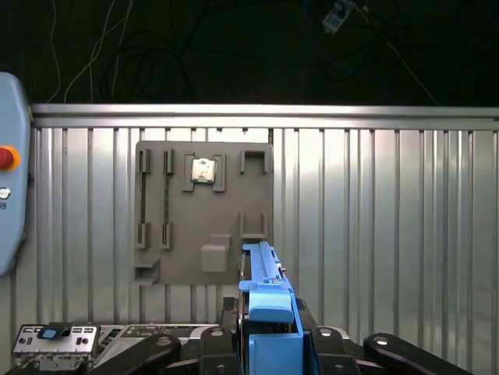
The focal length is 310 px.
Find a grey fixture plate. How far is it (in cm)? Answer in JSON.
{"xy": [203, 211], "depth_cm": 46.6}
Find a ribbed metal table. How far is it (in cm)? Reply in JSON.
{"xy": [375, 219], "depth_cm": 48.3}
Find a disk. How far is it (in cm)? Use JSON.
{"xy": [261, 269], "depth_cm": 16.8}
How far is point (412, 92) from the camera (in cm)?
133.0
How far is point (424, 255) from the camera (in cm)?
48.5
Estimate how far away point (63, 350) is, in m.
0.337
